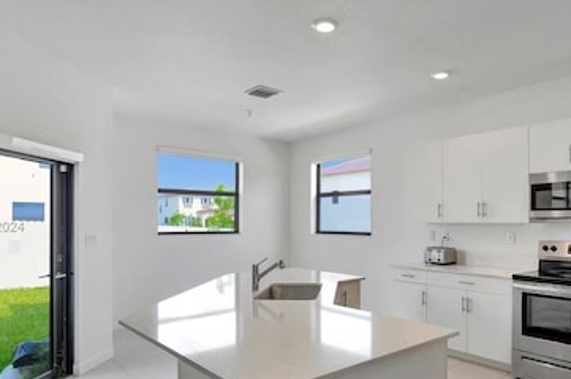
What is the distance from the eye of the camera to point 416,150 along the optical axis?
473 cm

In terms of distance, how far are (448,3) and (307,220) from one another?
4330 mm

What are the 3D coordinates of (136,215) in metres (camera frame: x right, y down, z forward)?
(-1.82, 0.35, 5.53)

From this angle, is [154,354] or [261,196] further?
[261,196]

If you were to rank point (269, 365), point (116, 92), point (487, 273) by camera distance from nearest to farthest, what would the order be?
point (269, 365) < point (487, 273) < point (116, 92)

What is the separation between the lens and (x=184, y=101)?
479 cm

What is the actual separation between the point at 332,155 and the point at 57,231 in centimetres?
360

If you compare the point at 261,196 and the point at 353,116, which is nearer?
the point at 353,116

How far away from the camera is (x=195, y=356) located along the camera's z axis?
4.89 feet

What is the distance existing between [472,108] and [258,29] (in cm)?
262

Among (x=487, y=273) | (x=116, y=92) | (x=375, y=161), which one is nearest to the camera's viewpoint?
(x=487, y=273)

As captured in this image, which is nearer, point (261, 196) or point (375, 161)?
point (375, 161)

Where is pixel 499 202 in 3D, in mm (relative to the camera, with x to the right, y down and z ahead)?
(2045, 133, 3886)

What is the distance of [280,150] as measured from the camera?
6897 mm

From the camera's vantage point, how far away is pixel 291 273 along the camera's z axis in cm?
388

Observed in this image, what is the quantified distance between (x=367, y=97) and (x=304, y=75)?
36.5 inches

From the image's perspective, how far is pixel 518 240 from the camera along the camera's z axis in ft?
13.0

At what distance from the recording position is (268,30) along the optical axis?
304cm

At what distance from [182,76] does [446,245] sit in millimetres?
3218

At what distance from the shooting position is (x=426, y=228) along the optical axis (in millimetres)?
4841

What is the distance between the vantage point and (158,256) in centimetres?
567

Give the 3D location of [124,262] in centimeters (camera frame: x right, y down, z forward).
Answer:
(-195, 93, 540)

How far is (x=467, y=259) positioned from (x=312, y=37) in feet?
9.35
